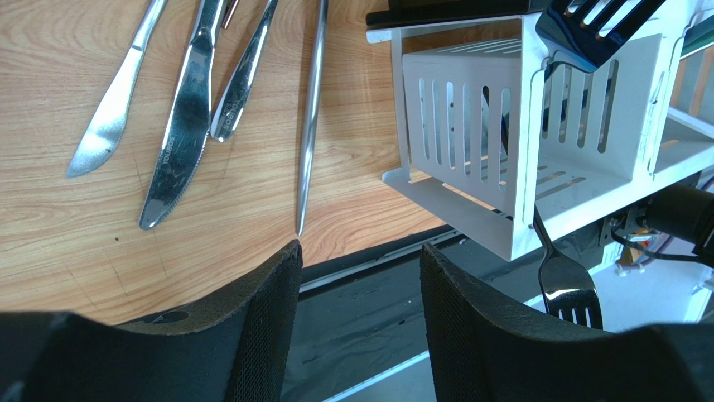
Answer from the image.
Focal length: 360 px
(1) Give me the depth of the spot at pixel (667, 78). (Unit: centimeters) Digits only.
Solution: 17.4
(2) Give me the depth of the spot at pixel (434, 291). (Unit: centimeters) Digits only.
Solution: 11.7
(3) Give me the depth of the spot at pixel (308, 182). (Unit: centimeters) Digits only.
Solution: 25.2
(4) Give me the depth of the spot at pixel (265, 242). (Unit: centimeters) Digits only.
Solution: 25.9
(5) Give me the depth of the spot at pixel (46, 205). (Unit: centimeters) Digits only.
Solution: 19.3
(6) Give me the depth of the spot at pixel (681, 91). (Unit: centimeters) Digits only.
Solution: 23.4
